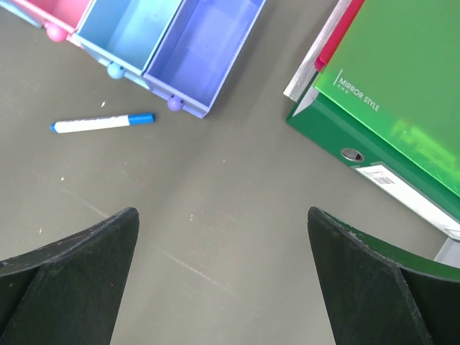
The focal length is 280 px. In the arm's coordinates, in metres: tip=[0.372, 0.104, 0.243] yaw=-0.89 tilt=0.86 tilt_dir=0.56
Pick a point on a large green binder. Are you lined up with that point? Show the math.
Large green binder: pixel (392, 73)
Spot straight below the gripper: (202, 186)
Offset right in the image: about 0.207 m
Offset up in the image: about 0.131 m
Image right, in the arm's axes = (cos(yaw), sin(yaw)) = (cos(-0.89), sin(-0.89)) = (0.629, -0.777)
Image up, in the arm's axes = (-sin(yaw), cos(yaw)) = (0.777, 0.629)
Move = offset right * image right + offset up * image up = 0.207 * (0.629, -0.777) + 0.131 * (0.777, 0.629) = (0.232, -0.078) m
Goal = tip + move = (0.372, 0.104) + (0.232, -0.078) = (0.604, 0.026) m
Distance to move = sqrt(0.232^2 + (-0.078)^2) = 0.245 m
Lined up (within 0.02 m)? 0.245 >= 0.02, so no
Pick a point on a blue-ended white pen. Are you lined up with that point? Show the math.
Blue-ended white pen: pixel (93, 123)
Spot straight below the gripper: (202, 186)
Offset right in the image: about -0.134 m
Offset up in the image: about 0.078 m
Image right, in the arm's axes = (cos(yaw), sin(yaw)) = (cos(-0.89), sin(-0.89)) = (0.629, -0.777)
Image up, in the arm's axes = (-sin(yaw), cos(yaw)) = (0.777, 0.629)
Move = offset right * image right + offset up * image up = -0.134 * (0.629, -0.777) + 0.078 * (0.777, 0.629) = (-0.024, 0.153) m
Goal = tip + move = (0.372, 0.104) + (-0.024, 0.153) = (0.348, 0.257) m
Distance to move = sqrt((-0.024)^2 + 0.153^2) = 0.155 m
Lined up (within 0.02 m)? 0.155 >= 0.02, so no
